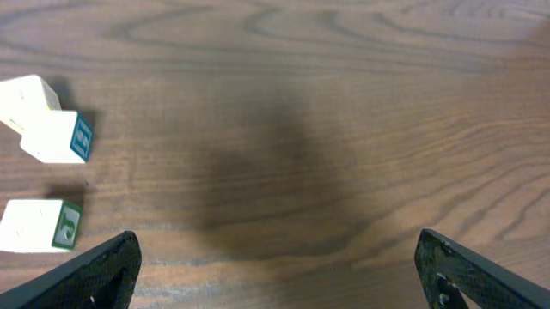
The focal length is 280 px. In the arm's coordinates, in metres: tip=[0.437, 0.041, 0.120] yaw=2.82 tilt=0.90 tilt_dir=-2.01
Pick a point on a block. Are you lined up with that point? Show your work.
Block: pixel (40, 221)
Going straight down, the gripper lands at: (245, 274)
Gap right in the image ~ -0.133 m
Gap up in the image ~ 0.026 m
Image right, in the arm's axes = (cos(yaw), sin(yaw)) = (cos(2.82), sin(2.82)) = (-0.949, 0.316)
Image up, in the arm's axes = (-sin(yaw), cos(yaw)) = (-0.316, -0.949)
Move = gap right * image right + gap up * image up = -0.133 * (-0.949, 0.316) + 0.026 * (-0.316, -0.949) = (0.118, -0.067) m
Goal = tip + move = (0.437, 0.041) + (0.118, -0.067) = (0.555, -0.026) m
Length of the move = sqrt(0.118**2 + (-0.067)**2) = 0.136 m
Lined up (within 0.02 m)? 0.136 >= 0.02, so no
